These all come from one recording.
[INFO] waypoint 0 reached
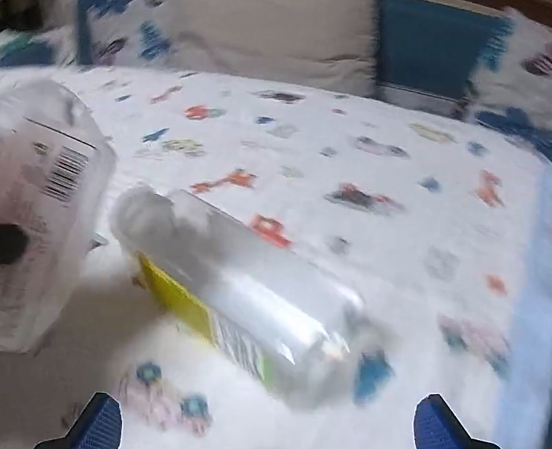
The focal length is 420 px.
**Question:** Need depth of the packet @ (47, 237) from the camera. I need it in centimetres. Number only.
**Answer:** 18.2

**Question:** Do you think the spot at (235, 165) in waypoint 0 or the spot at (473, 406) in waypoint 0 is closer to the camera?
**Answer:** spot at (473, 406) in waypoint 0

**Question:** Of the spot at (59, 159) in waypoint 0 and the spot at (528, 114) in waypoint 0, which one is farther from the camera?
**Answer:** spot at (528, 114) in waypoint 0

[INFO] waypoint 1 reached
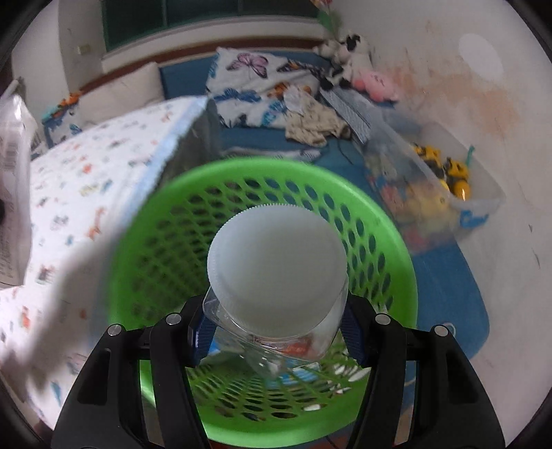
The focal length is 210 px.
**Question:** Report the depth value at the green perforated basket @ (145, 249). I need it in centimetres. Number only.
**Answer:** 17.5

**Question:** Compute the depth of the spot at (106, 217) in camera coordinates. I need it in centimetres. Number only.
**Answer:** 19.5

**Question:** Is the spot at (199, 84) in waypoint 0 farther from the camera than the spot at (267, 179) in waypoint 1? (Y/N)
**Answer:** Y

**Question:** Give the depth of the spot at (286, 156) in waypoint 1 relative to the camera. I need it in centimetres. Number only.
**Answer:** 76.1

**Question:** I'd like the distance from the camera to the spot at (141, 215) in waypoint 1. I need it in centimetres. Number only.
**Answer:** 17.2

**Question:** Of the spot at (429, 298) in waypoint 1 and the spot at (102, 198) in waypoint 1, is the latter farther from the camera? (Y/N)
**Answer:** N

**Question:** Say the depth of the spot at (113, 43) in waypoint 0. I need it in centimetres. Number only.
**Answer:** 132.4

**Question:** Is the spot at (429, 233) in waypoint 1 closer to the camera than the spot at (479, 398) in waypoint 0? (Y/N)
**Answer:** N

